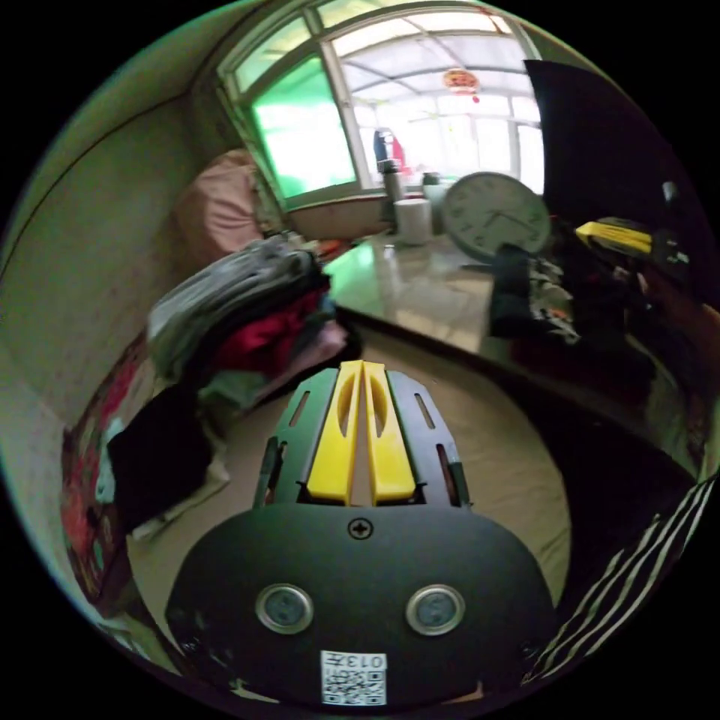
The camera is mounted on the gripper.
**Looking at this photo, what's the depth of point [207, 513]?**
~384 mm

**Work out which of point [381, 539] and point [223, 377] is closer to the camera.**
Point [381, 539]

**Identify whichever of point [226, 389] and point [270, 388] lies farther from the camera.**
Point [270, 388]

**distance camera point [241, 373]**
~455 mm

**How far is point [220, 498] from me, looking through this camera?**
~409 mm

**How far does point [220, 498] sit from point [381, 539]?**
~606 mm

